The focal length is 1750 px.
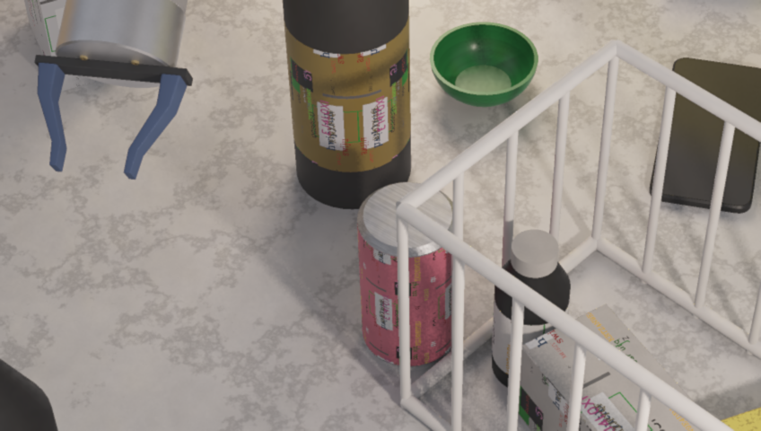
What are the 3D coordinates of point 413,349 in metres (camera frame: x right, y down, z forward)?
(0.022, 0.091, 1.186)

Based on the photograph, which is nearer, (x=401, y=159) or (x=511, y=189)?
(x=511, y=189)

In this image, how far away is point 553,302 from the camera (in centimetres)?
112.6

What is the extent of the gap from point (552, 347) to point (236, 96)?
0.40 metres

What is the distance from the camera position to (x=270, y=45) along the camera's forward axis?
143.5 centimetres

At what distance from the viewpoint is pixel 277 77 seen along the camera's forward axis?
1408 millimetres

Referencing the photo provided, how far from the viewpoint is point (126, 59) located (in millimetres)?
1096

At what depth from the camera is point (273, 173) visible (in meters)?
1.33

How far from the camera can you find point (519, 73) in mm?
1391

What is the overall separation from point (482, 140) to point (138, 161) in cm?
21.4

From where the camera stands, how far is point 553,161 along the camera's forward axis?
4.386 feet

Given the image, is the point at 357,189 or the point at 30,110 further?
the point at 30,110

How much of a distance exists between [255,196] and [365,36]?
0.19 metres

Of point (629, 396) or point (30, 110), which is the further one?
point (30, 110)

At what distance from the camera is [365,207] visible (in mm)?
1141

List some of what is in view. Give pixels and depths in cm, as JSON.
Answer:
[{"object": "can", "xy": [422, 278], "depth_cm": 113.4}, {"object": "bowl", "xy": [484, 63], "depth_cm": 140.7}]

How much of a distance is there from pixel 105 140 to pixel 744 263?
0.50 meters

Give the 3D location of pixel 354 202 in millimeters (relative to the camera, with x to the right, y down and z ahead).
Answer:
(-20, -10, 1302)
